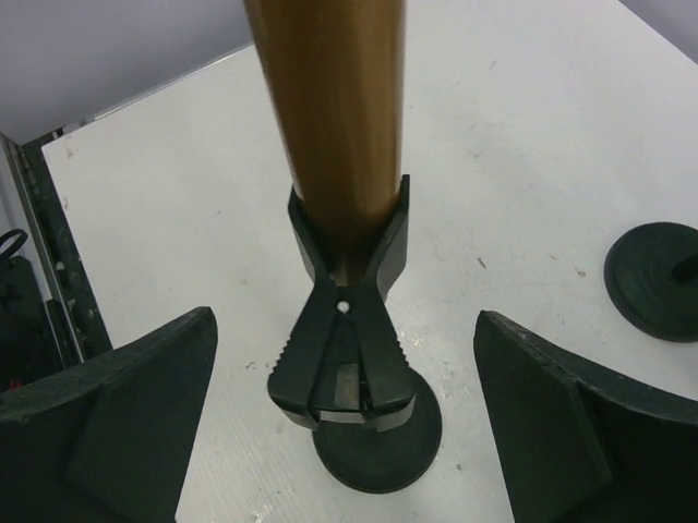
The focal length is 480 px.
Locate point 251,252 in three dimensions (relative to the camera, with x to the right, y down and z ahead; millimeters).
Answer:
(-99, -9, 485)

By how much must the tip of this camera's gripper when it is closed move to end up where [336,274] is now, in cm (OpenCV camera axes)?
(-0.3, -1.4, 0.8)

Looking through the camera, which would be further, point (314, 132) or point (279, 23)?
point (314, 132)

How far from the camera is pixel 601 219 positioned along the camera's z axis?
0.466 m

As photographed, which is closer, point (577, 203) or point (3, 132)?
point (577, 203)

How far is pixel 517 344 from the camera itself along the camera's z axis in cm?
11.2

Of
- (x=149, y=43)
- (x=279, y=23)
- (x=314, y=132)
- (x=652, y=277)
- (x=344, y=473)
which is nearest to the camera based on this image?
(x=279, y=23)

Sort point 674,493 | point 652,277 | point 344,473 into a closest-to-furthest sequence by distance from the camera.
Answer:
point 674,493 < point 344,473 < point 652,277

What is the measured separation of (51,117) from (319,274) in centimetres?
60.6

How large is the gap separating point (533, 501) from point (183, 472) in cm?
8.6

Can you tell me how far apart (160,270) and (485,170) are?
0.354 m

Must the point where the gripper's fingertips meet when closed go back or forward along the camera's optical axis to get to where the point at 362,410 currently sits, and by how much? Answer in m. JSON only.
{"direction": "back", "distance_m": 0.027}

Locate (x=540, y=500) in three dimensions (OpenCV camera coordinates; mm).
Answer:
(40, 50, 99)

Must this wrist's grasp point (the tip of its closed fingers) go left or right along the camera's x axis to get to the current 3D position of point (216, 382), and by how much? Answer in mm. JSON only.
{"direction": "left", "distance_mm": 120}

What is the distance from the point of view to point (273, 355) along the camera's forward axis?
0.440 meters

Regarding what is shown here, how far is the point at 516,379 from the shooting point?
112 mm

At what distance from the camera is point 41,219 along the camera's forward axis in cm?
53.3

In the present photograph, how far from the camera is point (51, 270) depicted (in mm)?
502

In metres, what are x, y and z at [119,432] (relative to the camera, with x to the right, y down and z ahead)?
(-0.043, 0.032, 0.089)

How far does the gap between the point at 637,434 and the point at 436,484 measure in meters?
0.358

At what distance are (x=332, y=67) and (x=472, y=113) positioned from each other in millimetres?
470

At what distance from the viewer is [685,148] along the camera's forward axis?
489 millimetres

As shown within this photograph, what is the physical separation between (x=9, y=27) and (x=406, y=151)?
1.428 feet

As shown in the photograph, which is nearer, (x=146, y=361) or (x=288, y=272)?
(x=146, y=361)

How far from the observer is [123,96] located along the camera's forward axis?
61.9cm

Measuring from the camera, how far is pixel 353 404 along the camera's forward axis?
0.402ft

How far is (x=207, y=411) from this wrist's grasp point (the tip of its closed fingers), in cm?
32.4
